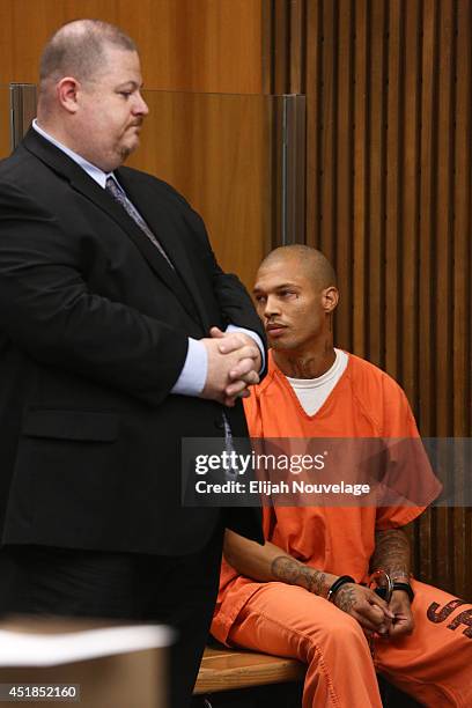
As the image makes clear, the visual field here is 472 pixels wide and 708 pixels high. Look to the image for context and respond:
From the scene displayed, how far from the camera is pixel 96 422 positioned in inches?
145

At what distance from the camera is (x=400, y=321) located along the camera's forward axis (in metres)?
7.72

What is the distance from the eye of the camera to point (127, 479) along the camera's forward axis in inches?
148

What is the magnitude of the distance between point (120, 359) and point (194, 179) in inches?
120

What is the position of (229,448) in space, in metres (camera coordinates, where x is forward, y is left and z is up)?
(4.03, 0.01, -0.16)

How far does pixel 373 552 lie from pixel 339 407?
0.39 metres

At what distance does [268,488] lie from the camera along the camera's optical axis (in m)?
5.84

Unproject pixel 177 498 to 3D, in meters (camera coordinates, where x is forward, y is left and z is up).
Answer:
(3.86, 0.10, -0.24)

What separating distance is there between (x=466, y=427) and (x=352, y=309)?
54 centimetres

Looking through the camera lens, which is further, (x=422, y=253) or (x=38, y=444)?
(x=422, y=253)

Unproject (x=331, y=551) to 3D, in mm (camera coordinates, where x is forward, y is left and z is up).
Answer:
(5793, -237, -490)

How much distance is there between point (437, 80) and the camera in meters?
7.57

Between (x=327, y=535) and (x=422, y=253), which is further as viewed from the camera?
(x=422, y=253)

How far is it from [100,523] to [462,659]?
6.96 ft

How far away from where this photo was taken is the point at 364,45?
751cm

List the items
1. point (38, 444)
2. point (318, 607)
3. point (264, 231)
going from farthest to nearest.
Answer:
point (264, 231)
point (318, 607)
point (38, 444)

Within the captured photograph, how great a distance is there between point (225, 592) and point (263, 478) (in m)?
0.32

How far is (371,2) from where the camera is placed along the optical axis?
750 centimetres

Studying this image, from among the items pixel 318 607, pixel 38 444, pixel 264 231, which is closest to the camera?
pixel 38 444

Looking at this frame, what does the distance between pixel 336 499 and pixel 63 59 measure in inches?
89.6

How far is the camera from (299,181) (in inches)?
270

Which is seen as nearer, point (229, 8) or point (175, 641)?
point (175, 641)

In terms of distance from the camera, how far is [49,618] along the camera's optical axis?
3641 millimetres
